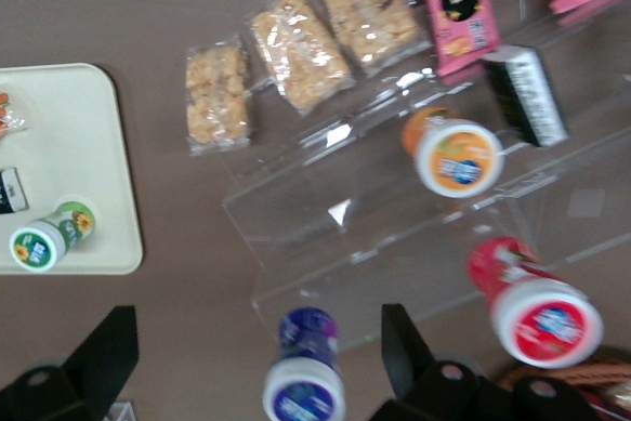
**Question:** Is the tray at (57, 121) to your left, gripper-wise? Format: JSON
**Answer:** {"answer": true}

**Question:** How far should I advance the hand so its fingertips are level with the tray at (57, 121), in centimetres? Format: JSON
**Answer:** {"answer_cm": 35.0}

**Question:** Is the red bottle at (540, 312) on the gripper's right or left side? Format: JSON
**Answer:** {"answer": "right"}

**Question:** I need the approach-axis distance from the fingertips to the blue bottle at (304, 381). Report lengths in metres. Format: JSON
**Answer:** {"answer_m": 0.116}

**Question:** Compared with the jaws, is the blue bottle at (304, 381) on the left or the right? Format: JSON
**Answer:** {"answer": "right"}

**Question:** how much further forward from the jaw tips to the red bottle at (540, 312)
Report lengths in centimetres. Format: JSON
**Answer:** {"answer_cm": 9.1}

